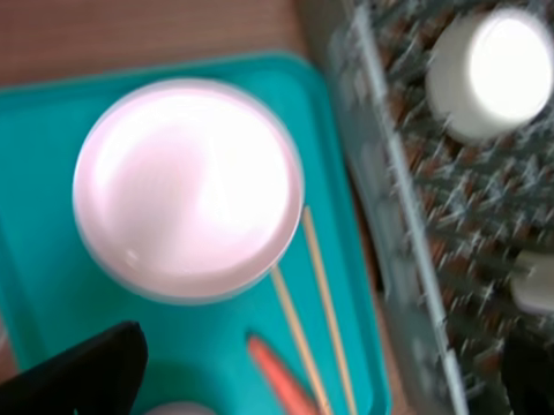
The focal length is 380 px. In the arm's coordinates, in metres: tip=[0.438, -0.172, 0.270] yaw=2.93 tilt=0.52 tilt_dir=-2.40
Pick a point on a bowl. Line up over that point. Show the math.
Bowl: pixel (189, 176)
Where the gripper would land: (234, 232)
Offset right in the picture ≈ -0.039 m
Offset up in the picture ≈ 0.050 m
Picture right, in the arm's axes = (cos(yaw), sin(yaw)) = (cos(2.93), sin(2.93)) = (-0.978, 0.210)
Picture up, in the arm's axes = (-sin(yaw), cos(yaw)) = (-0.210, -0.978)
Move = offset right × picture right + offset up × picture up = -0.039 × (-0.978, 0.210) + 0.050 × (-0.210, -0.978) = (0.028, -0.057) m
Goal = tip + move = (0.438, -0.172) + (0.028, -0.057) = (0.466, -0.229) m
Distance to move = √(0.028² + (-0.057)²) = 0.064 m
Already lined up (within 0.02 m)? 0.064 ≥ 0.02, so no
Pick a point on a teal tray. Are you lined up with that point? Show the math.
Teal tray: pixel (22, 126)
Where the gripper would land: (234, 232)
Offset right in the picture ≈ -0.165 m
Offset up in the picture ≈ 0.087 m
Picture right, in the arm's axes = (cos(yaw), sin(yaw)) = (cos(2.93), sin(2.93)) = (-0.978, 0.210)
Picture up, in the arm's axes = (-sin(yaw), cos(yaw)) = (-0.210, -0.978)
Move = offset right × picture right + offset up × picture up = -0.165 × (-0.978, 0.210) + 0.087 × (-0.210, -0.978) = (0.143, -0.120) m
Goal = tip + move = (0.438, -0.172) + (0.143, -0.120) = (0.581, -0.292) m
Distance to move = √(0.143² + (-0.120)²) = 0.187 m
Lined up (within 0.02 m)? 0.187 ≥ 0.02, so no
